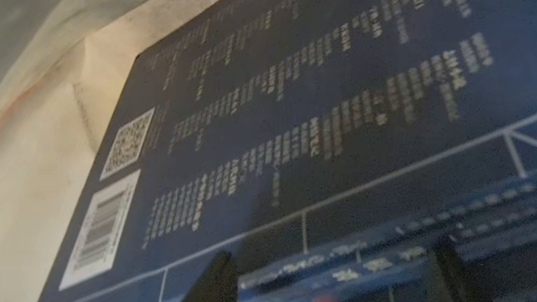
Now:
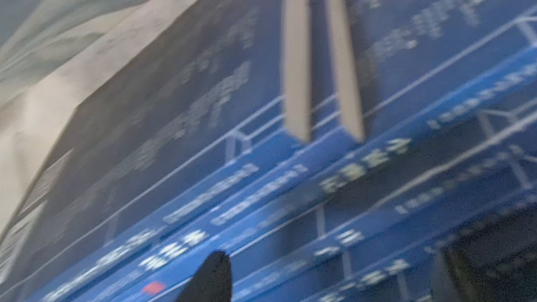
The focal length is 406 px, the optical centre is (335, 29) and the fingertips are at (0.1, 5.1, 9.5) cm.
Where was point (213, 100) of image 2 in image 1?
[432, 81]
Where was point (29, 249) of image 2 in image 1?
[142, 229]
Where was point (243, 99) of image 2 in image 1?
[501, 88]
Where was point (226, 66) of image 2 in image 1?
[435, 35]
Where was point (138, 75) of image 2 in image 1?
[237, 30]
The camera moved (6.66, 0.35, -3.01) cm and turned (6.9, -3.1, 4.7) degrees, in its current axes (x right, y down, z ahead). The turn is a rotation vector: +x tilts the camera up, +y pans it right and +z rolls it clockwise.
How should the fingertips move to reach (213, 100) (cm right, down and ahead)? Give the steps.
In image 1: (432, 81)
Lens distortion: small
Corrected for the turn = (432, 81) rotated by (-6.9, 3.1, -4.7) degrees = (464, 123)
Disparity in x = 464 - 213 = 251 px
Pixels from centre = 464 - 335 = 129 px
Depth = (focal length * move right - pixels from centre * move ahead) / disparity = (406 * 6.66 - 129 * (-3.01)) / 251 = (2703.96 - (-388.29)) / 251 = 3092.25 / 251 = 12.3 cm
Right of the camera ≈ -3.7 cm
Down from the camera ≈ 2.0 cm
From the fingertips = (right, down, depth) - fingertips = (-3.7, 2.0, 12.3) - (0.1, 5.1, 9.5) = (-3.8, -3.1, 2.8) cm
Would closing now pinch that exact spot? no
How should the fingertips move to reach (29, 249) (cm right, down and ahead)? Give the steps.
In image 1: (142, 229)
Lens distortion: small
Corrected for the turn = (142, 229) rotated by (-6.9, 3.1, -4.7) degrees = (175, 304)
Disparity in x = 175 - 29 = 146 px
Pixels from centre = 175 - 335 = -160 px
Depth = (focal length * move right - pixels from centre * move ahead) / disparity = (406 * 6.66 - (-160) * (-3.01)) / 146 = (2703.96 - 481.6) / 146 = 2222.36 / 146 = 15.2 cm
Right of the camera ≈ -11.5 cm
Down from the camera ≈ 7.7 cm
From the fingertips = (right, down, depth) - fingertips = (-11.5, 7.7, 15.2) - (0.1, 5.1, 9.5) = (-11.6, 2.6, 5.7) cm
Would closing now pinch that exact spot? no
